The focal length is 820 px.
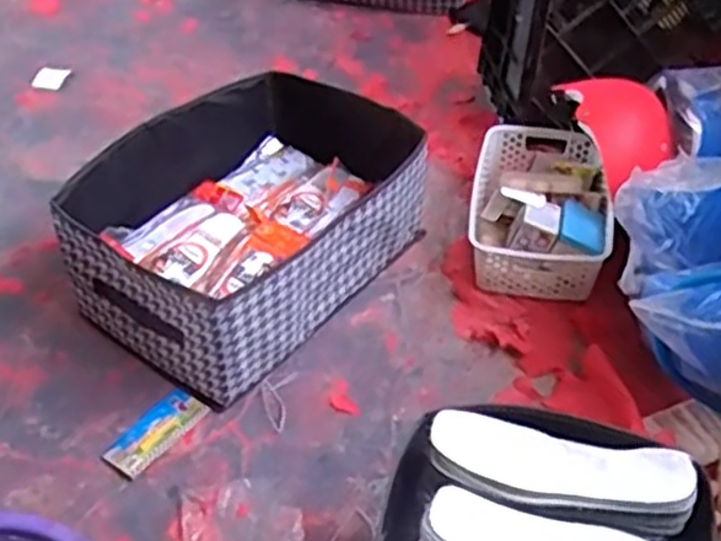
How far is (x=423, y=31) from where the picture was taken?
5.517ft

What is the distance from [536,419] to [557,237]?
378mm

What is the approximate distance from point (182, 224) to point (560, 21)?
0.625 m

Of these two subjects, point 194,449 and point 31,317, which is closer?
point 194,449

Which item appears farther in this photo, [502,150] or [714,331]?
[502,150]

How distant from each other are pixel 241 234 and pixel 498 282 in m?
0.360

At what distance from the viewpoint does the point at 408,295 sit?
1142 mm

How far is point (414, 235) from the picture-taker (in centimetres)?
122.5

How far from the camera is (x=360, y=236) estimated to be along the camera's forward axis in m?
1.046

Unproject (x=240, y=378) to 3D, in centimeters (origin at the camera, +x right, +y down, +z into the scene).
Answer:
(-14.3, 12.8, 98.6)

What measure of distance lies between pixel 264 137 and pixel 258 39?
0.501 m

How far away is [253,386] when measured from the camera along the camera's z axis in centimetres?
101.7

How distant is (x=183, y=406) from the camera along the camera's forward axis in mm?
1009

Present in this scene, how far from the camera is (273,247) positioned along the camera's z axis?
110.4cm

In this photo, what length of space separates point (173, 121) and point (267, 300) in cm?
34.8

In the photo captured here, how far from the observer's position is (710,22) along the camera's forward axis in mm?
1262

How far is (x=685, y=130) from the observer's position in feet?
3.685

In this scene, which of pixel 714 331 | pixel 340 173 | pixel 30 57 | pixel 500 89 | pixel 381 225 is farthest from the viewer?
pixel 30 57

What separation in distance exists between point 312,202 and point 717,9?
70.4 centimetres

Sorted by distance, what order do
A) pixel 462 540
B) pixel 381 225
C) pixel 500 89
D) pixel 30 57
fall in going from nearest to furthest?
pixel 462 540 → pixel 381 225 → pixel 500 89 → pixel 30 57

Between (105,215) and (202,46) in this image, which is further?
(202,46)

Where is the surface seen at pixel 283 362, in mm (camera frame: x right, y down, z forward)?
(-98, 116, 1048)

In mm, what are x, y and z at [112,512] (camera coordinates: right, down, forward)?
(-273, 266, 921)
